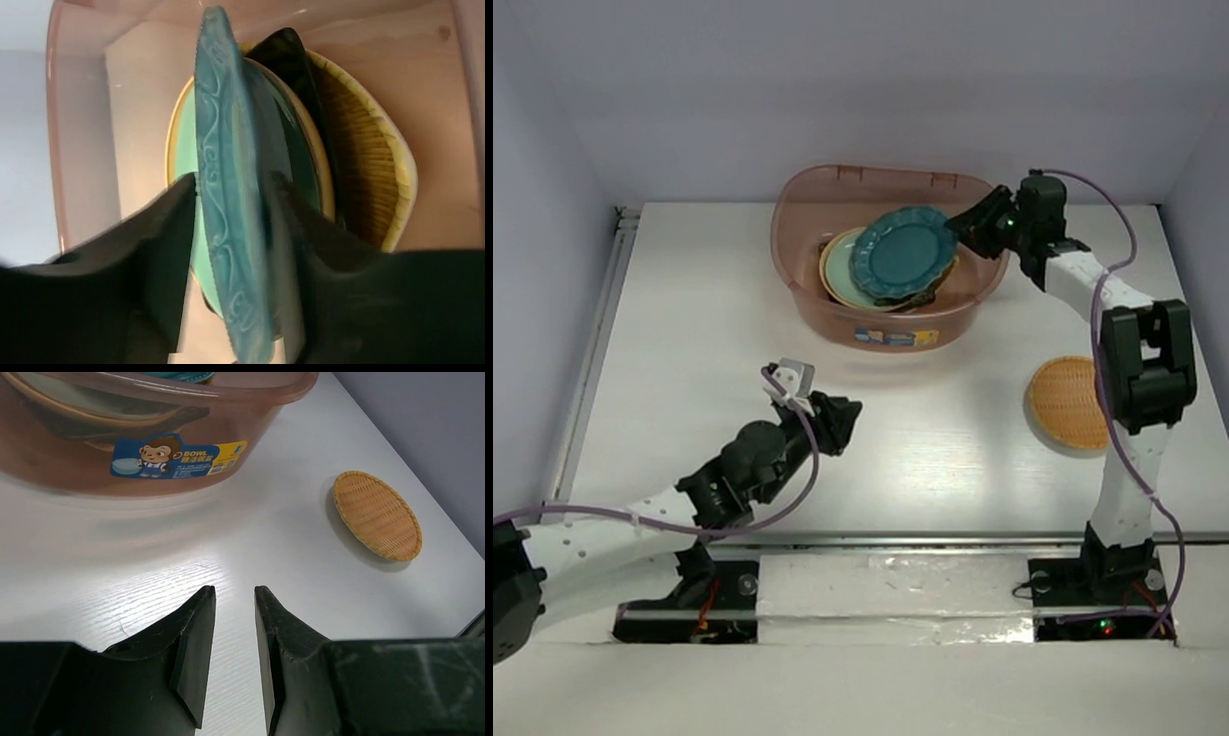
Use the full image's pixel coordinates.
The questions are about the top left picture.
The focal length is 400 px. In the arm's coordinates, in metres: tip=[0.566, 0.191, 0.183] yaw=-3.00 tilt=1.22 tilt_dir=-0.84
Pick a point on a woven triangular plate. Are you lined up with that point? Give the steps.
Woven triangular plate: pixel (367, 157)
Where the gripper would land if lowered vertically: (232, 179)
Error right in the image ≈ -0.011 m, ignoring height (the point only appears right of the landing spot because of the viewpoint)
Error up in the image ≈ 0.005 m
Image right, in the arm's axes = (cos(yaw), sin(yaw)) = (cos(-3.00), sin(-3.00)) = (-0.990, -0.141)
Image up, in the arm's axes = (-sin(yaw), cos(yaw)) = (0.141, -0.990)
Move = error right · image right + error up · image up = -0.011 · (-0.990, -0.141) + 0.005 · (0.141, -0.990) = (0.012, -0.003) m
Goal = tip + move = (0.566, 0.191) + (0.012, -0.003) = (0.578, 0.188) m
Length of the move = √(0.012² + (-0.003)²) = 0.012 m
Lined up (within 0.02 m)? 0.012 < 0.02, so yes
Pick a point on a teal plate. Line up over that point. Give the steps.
Teal plate: pixel (230, 237)
Where the gripper would land if lowered vertically: (232, 179)
Error right in the image ≈ 0.012 m
Error up in the image ≈ -0.018 m
Image right, in the arm's axes = (cos(yaw), sin(yaw)) = (cos(-3.00), sin(-3.00)) = (-0.990, -0.141)
Image up, in the arm's axes = (-sin(yaw), cos(yaw)) = (0.141, -0.990)
Move = error right · image right + error up · image up = 0.012 · (-0.990, -0.141) + (-0.018) · (0.141, -0.990) = (-0.014, 0.016) m
Goal = tip + move = (0.566, 0.191) + (-0.014, 0.016) = (0.552, 0.207) m
Length of the move = √((-0.014)² + 0.016²) = 0.021 m
Lined up to begin with (within 0.02 m)? 0.021 ≥ 0.02, so no
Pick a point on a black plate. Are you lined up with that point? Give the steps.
Black plate: pixel (281, 49)
Where the gripper would land if lowered vertically: (232, 179)
Error right in the image ≈ -0.071 m, ignoring height (the point only appears right of the landing spot because of the viewpoint)
Error up in the image ≈ 0.072 m
Image right, in the arm's axes = (cos(yaw), sin(yaw)) = (cos(-3.00), sin(-3.00)) = (-0.990, -0.141)
Image up, in the arm's axes = (-sin(yaw), cos(yaw)) = (0.141, -0.990)
Move = error right · image right + error up · image up = -0.071 · (-0.990, -0.141) + 0.072 · (0.141, -0.990) = (0.080, -0.061) m
Goal = tip + move = (0.566, 0.191) + (0.080, -0.061) = (0.646, 0.130) m
Length of the move = √(0.080² + (-0.061)²) = 0.101 m
Lined up (within 0.02 m)? 0.101 ≥ 0.02, so no
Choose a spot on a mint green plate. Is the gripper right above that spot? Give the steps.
Mint green plate: pixel (182, 145)
Where the gripper would land if lowered vertically: (232, 179)
Error right in the image ≈ -0.193 m
Error up in the image ≈ 0.009 m
Image right, in the arm's axes = (cos(yaw), sin(yaw)) = (cos(-3.00), sin(-3.00)) = (-0.990, -0.141)
Image up, in the arm's axes = (-sin(yaw), cos(yaw)) = (0.141, -0.990)
Move = error right · image right + error up · image up = -0.193 · (-0.990, -0.141) + 0.009 · (0.141, -0.990) = (0.192, 0.018) m
Goal = tip + move = (0.566, 0.191) + (0.192, 0.018) = (0.758, 0.209) m
Length of the move = √(0.192² + 0.018²) = 0.193 m
Lined up (within 0.02 m)? 0.193 ≥ 0.02, so no
